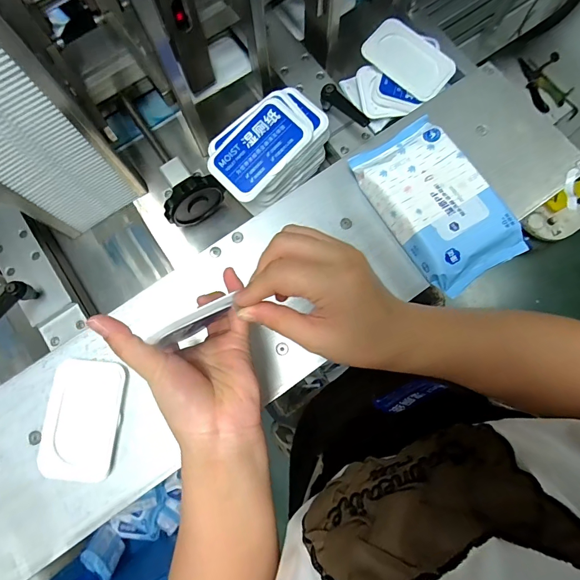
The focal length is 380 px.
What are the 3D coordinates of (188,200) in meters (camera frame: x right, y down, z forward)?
(-0.118, -0.104, 0.435)

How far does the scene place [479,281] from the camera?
4.366ft

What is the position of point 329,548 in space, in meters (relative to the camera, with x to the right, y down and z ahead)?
(0.023, 0.151, 0.220)

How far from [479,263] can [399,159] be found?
0.139m

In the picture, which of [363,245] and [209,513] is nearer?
[209,513]

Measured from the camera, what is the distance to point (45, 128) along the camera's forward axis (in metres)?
0.335

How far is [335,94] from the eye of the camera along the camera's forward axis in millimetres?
422

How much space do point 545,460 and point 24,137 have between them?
1.511ft

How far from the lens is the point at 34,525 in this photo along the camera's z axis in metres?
0.366

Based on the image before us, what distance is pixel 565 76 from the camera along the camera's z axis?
88.8 centimetres

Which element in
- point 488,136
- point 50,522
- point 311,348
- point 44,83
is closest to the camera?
point 311,348

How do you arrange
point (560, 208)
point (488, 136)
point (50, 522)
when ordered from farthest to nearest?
1. point (560, 208)
2. point (488, 136)
3. point (50, 522)

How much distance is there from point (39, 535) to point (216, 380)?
0.276 m

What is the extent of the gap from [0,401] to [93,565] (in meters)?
0.918

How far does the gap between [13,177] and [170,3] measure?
249 millimetres

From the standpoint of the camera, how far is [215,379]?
0.270 meters

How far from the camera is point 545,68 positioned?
2.998 ft

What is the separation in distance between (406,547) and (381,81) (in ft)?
1.611

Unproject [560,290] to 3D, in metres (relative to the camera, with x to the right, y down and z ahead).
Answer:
(0.923, 0.001, 1.282)

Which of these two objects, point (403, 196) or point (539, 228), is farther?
point (539, 228)

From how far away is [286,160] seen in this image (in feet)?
1.356

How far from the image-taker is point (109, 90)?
0.448m

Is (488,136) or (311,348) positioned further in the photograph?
(488,136)
